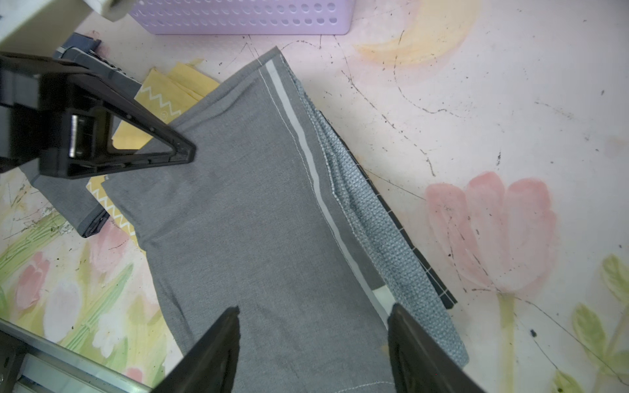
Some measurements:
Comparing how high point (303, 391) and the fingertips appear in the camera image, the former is lower.
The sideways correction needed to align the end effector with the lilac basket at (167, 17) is 19.8 cm left.
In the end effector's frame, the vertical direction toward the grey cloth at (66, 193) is down.
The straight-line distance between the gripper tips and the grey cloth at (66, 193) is 38.7 cm.
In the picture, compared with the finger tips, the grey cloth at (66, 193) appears higher.
